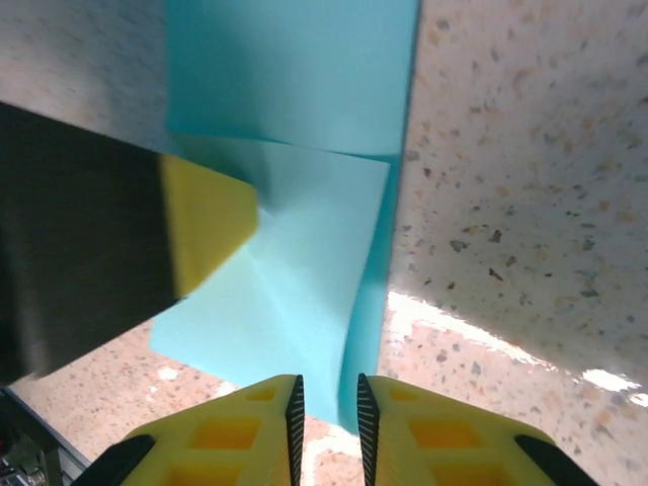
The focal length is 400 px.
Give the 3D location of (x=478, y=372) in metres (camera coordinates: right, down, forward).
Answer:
(0.043, 0.035, 0.112)

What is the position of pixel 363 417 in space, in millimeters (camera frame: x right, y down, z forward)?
(8, 37, 85)

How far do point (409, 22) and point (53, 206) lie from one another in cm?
9.2

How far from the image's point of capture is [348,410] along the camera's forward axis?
14.0 cm

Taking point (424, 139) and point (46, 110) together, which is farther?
point (46, 110)

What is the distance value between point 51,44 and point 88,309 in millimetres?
161

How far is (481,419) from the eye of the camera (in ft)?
0.22

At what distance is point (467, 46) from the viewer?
9.3 centimetres

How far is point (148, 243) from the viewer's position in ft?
0.30

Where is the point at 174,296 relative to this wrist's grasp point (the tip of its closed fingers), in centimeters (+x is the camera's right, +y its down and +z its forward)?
(-3.8, -2.3, 0.4)

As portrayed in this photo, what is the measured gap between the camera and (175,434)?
0.06 meters

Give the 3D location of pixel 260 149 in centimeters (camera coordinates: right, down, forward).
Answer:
(-2.2, -3.3, 13.2)

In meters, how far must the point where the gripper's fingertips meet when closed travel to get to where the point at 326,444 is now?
0.07

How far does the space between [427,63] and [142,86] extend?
114 millimetres

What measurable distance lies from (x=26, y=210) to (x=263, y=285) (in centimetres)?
8.1

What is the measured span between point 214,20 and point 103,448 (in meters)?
0.27

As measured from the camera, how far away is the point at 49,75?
0.19 metres

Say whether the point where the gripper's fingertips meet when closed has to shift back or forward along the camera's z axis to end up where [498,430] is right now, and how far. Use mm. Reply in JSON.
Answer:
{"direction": "back", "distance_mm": 30}

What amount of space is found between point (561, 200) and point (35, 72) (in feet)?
0.77

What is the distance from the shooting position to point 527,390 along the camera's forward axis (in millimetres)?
106

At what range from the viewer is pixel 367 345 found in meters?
0.13

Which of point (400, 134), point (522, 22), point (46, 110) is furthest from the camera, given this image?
point (46, 110)

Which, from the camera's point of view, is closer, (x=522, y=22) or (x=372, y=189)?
(x=522, y=22)

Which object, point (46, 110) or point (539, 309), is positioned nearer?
point (539, 309)

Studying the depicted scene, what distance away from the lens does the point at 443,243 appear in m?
0.11

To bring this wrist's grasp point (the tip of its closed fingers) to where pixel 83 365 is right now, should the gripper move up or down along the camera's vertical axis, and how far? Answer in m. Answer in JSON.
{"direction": "down", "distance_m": 0.039}

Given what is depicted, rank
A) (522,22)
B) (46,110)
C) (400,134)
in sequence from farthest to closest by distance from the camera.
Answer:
(46,110) > (400,134) > (522,22)
